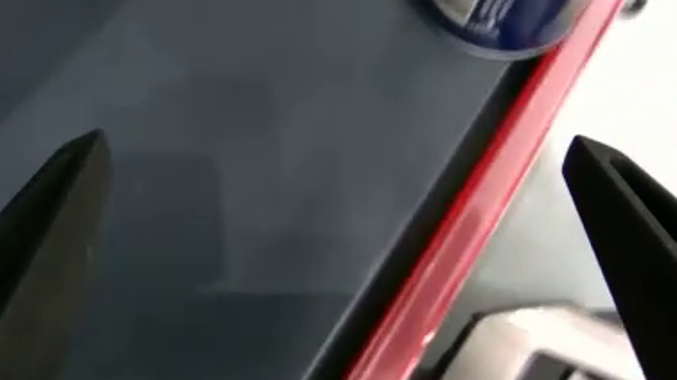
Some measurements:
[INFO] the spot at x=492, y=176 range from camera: 20 centimeters
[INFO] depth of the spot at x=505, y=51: 22 centimeters
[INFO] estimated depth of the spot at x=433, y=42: 21 centimeters
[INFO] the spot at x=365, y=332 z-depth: 18 centimeters
